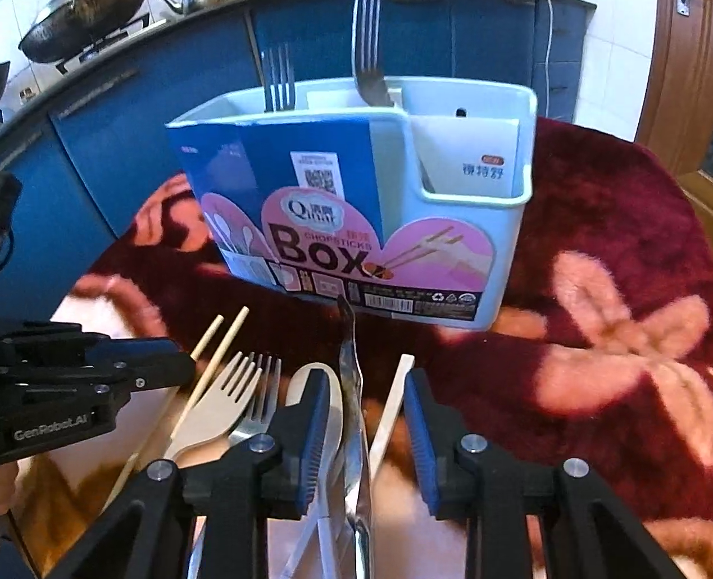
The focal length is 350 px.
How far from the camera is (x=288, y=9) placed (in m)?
0.455

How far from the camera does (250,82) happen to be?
520mm

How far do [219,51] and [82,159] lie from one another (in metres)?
0.302

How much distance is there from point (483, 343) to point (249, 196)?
5.58 inches

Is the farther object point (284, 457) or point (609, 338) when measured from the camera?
point (609, 338)

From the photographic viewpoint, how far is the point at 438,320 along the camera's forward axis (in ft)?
0.613

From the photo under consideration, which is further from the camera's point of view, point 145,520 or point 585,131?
point 585,131

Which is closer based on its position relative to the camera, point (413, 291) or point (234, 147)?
point (234, 147)

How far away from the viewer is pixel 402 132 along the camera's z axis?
0.113 m

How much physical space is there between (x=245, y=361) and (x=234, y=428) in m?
0.037

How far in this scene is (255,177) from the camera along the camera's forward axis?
0.483 feet

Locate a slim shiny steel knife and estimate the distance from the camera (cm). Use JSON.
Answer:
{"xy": [355, 396], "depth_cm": 15.2}

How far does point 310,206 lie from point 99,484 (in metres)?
0.203

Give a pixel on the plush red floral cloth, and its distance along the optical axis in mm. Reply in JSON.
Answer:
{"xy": [616, 295], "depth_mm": 185}

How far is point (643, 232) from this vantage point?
0.205m

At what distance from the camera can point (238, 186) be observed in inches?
6.20

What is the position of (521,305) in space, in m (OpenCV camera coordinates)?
(0.107, 0.010, 0.205)

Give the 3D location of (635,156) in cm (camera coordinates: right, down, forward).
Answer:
(32.5, -15.7, 28.1)

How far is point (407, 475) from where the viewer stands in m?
0.135
